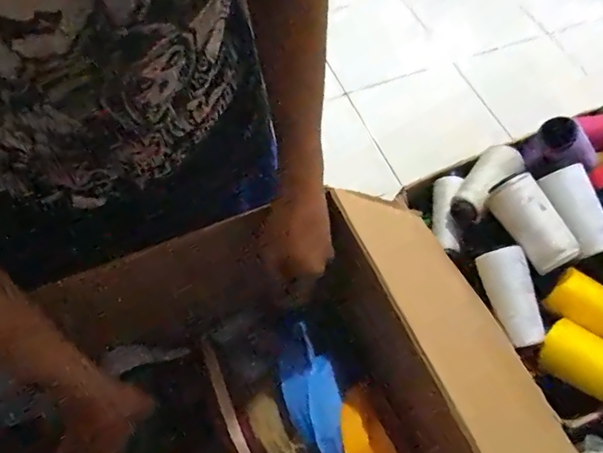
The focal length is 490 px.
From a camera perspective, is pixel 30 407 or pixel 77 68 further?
pixel 30 407

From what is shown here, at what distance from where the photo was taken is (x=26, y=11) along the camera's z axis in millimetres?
206

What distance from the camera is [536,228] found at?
1.768ft

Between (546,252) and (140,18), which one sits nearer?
(140,18)

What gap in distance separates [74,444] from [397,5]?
65.16 inches

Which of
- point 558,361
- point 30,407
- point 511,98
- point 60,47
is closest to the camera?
point 60,47

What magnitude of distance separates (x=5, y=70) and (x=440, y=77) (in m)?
1.574

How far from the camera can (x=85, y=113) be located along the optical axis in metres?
0.262

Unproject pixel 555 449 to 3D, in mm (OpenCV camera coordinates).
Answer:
(233, 204, 453)

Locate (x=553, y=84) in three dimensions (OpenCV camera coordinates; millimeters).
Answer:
(760, -427, 1489)

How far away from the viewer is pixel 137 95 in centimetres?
27.2

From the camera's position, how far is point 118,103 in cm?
26.8

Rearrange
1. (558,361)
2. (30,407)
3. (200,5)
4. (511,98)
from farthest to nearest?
(511,98) → (558,361) → (30,407) → (200,5)

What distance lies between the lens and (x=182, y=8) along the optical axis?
0.247 metres

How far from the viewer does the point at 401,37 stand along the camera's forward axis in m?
1.647

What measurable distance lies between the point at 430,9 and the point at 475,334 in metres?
1.962

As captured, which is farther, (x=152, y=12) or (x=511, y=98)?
(x=511, y=98)

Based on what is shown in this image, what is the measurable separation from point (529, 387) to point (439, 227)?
213mm

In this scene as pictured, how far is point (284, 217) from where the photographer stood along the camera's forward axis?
45.4cm

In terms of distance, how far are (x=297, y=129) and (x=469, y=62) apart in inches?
56.35

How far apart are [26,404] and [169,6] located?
0.435 m

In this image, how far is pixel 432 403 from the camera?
50.6 centimetres

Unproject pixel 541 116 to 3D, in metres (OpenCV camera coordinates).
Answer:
(0.718, -0.328, 1.480)
